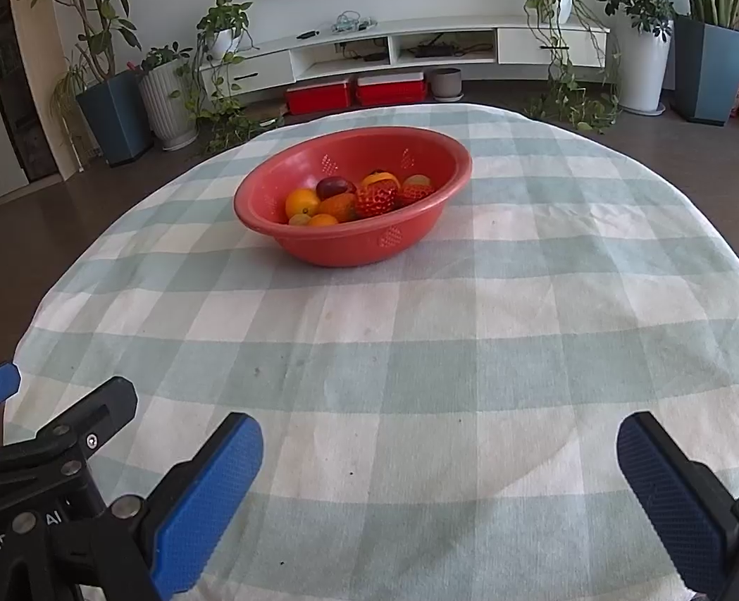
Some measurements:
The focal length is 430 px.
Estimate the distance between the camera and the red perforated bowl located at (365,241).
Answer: 0.297 m
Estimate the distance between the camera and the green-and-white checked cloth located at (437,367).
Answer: 0.254 m
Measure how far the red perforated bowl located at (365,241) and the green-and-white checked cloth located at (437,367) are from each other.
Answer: 0.101 m
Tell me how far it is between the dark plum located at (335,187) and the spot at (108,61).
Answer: 2.607 m
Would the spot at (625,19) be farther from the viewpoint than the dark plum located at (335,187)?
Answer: Yes
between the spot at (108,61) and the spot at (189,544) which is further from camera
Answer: The spot at (108,61)
